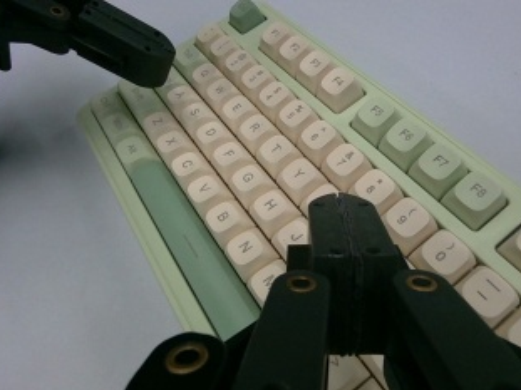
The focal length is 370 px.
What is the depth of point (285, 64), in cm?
20.2
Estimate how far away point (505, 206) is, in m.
0.145
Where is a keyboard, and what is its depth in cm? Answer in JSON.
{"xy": [268, 129], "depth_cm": 18.0}
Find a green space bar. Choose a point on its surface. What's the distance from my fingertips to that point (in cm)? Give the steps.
Where the fingertips would meet: at (334, 221), depth ≈ 11.2 cm
Green space bar: at (228, 305), depth ≈ 14.0 cm
Ahead = object depth - fingertip depth = 14.0 - 11.2 = 2.8 cm
Right of the fingertips ≈ -3.9 cm
Down from the fingertips ≈ 3.4 cm
Total distance = √(ahead² + right² + down²) = √(2.8² + (-3.9)² + 3.4²) = 5.9 cm
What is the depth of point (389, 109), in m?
0.165
